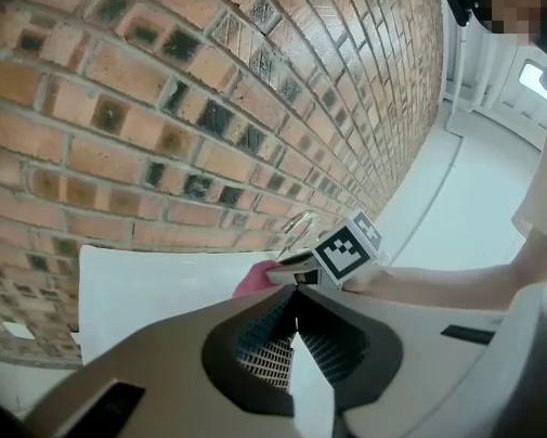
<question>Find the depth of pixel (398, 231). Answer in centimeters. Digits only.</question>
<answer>133</answer>
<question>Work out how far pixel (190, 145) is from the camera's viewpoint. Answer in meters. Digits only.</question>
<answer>0.24</answer>
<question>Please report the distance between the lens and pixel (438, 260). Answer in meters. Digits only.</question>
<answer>1.07</answer>
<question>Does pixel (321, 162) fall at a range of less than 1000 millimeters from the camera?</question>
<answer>yes</answer>
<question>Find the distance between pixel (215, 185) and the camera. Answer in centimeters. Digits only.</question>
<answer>31</answer>
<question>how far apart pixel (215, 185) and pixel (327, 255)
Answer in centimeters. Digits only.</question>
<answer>24</answer>
